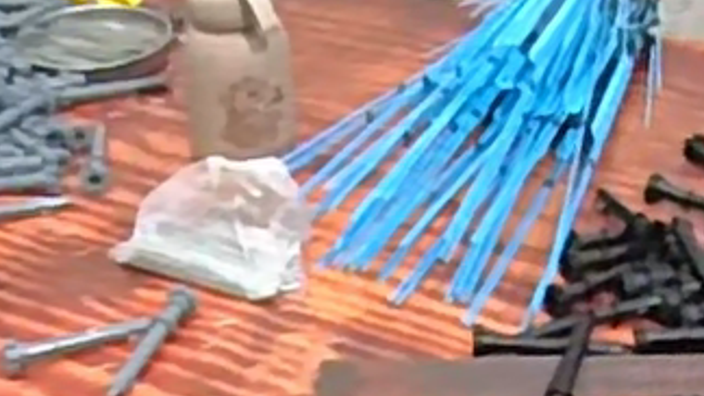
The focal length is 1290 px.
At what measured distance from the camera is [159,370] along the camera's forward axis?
2.517 feet

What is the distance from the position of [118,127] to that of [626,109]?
0.395m

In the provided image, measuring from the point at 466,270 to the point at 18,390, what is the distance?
0.946 feet

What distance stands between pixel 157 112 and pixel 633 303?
435mm

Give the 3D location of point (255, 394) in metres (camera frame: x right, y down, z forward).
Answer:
(-0.056, 0.114, 0.747)

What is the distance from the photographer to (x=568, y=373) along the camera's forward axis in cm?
72.2

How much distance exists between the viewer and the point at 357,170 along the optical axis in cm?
89.4

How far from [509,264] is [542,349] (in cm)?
9.9

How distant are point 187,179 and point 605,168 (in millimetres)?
303

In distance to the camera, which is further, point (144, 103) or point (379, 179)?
point (144, 103)

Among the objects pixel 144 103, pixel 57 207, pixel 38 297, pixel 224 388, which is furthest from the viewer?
pixel 144 103

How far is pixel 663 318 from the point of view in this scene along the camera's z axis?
0.771 m

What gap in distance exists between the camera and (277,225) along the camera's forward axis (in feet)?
2.732

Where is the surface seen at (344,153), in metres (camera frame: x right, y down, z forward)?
(-0.005, -0.031, 0.912)

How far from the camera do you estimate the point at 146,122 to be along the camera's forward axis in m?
1.017

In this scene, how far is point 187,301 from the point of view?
805 mm

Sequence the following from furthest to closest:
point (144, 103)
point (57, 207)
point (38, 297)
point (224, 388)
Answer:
point (144, 103)
point (57, 207)
point (38, 297)
point (224, 388)

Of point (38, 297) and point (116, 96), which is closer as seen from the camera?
point (38, 297)

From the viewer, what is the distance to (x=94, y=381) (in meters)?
0.759

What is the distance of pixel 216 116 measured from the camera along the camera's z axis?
929 mm

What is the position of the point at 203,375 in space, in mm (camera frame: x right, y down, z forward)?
(-88, 105, 762)

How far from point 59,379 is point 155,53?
0.418m

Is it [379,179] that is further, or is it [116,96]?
[116,96]
